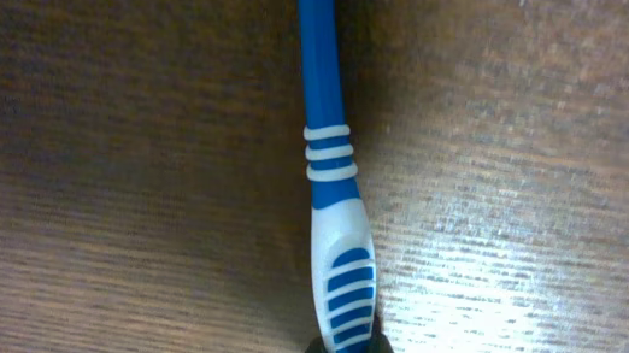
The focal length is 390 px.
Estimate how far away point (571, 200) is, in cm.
8.1
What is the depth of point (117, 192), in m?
0.084
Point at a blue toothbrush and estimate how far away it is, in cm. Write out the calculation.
Location: (341, 235)
Endpoints: (312, 216), (365, 213)
Size in the image = sqrt((365 - 312)^2 + (216 - 213)^2) = 53 px
Actual size: about 1.0 cm
Depth = focal length * actual size / size in the image = 390 * 1.0 / 53 = 7.4 cm
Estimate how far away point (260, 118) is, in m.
0.076
